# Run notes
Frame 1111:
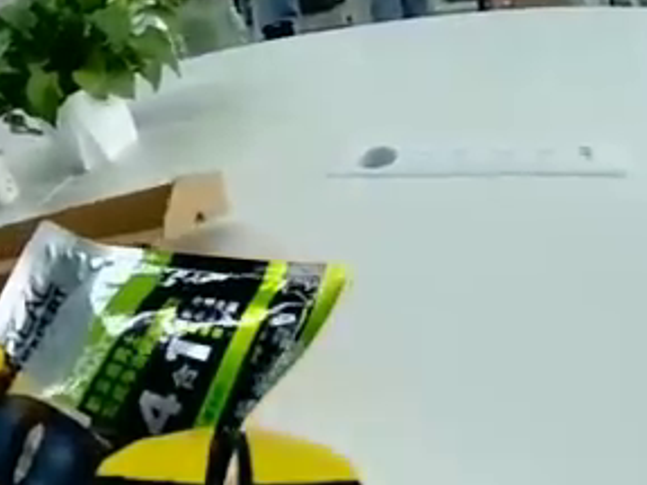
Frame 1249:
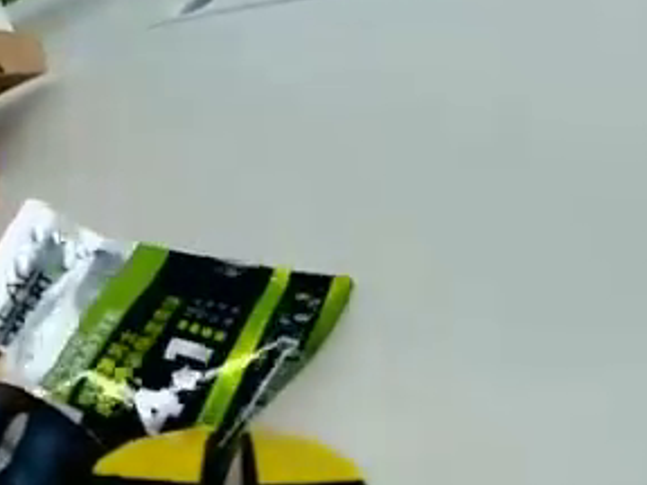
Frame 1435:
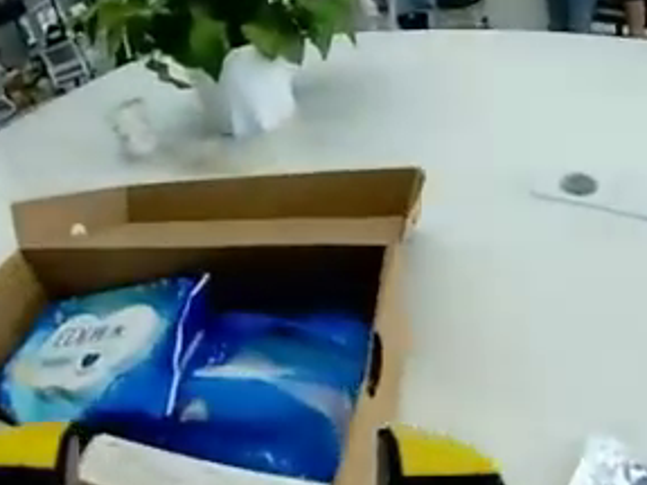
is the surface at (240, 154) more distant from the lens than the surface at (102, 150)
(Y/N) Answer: N.
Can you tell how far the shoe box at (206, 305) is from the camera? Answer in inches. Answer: ~10.8 inches.
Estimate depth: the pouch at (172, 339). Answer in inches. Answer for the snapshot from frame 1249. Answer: ~5.7 inches.
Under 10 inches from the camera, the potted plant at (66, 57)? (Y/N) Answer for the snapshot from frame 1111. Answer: N.
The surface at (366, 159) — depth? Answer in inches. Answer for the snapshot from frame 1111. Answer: ~19.0 inches.
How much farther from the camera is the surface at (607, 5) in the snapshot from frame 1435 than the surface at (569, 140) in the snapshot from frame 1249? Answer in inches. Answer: 82.7 inches.
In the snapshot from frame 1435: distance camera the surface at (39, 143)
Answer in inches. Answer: ~38.1 inches.
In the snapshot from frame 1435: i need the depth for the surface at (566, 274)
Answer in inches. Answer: ~12.5 inches.
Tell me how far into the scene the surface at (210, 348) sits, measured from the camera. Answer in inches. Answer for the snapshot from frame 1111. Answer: ~5.4 inches.
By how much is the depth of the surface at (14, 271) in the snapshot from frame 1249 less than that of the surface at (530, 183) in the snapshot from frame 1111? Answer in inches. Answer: 8.4 inches.
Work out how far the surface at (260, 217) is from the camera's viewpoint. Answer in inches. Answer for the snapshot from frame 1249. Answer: ~7.5 inches.
